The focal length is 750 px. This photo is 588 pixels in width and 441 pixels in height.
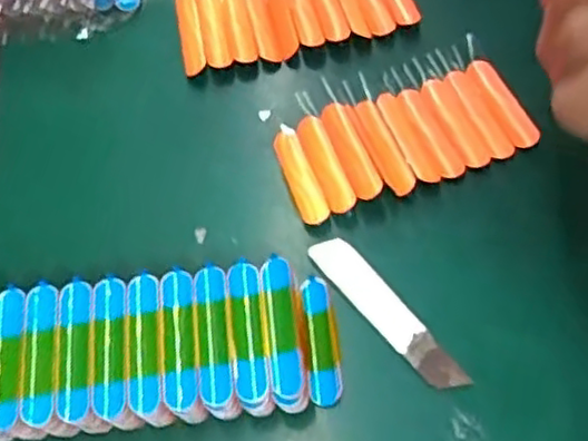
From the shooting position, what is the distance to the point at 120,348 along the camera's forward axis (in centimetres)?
33.4

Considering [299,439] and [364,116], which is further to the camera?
[364,116]

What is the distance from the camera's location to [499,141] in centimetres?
41.0

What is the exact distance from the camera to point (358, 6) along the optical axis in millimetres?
453

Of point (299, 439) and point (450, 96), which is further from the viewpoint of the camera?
point (450, 96)

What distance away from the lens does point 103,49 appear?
18.31 inches

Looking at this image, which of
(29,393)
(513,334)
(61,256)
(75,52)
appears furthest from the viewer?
(75,52)

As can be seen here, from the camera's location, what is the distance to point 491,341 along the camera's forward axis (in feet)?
1.19

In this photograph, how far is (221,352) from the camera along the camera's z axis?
1.083 ft

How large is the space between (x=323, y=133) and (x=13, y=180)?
0.18m

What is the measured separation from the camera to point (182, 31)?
0.45 metres

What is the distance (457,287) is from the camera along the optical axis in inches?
14.86

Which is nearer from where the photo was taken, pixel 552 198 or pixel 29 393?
pixel 29 393

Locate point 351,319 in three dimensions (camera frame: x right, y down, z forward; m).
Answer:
(0.028, 0.049, 0.368)

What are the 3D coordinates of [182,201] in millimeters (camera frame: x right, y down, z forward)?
(-62, -11, 413)

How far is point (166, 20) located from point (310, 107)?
114 mm

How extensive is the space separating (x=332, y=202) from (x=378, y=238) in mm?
31

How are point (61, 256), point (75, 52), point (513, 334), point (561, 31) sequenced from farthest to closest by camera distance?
point (75, 52), point (61, 256), point (513, 334), point (561, 31)

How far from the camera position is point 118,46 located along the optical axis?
465mm

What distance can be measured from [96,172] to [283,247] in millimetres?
122

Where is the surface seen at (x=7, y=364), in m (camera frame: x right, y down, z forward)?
(-0.128, 0.064, 0.336)

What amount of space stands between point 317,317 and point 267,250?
4.7 centimetres

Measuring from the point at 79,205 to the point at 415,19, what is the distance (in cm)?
22.5
